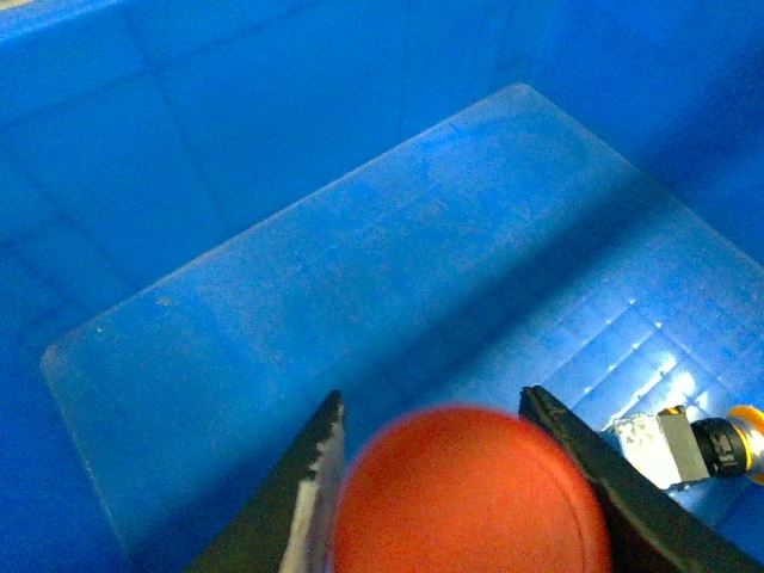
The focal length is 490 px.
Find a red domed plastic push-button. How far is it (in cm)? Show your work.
Pixel: (466, 490)
Endpoints: (344, 490), (590, 490)
Apparent span = 590 - 344 = 246 px
Physical span: about 3.7 cm
Depth = focal length * physical span / apparent span = 490 * 3.7 / 246 = 7.4 cm
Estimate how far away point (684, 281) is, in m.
0.314
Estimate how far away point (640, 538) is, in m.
0.063
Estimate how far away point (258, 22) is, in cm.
20.8
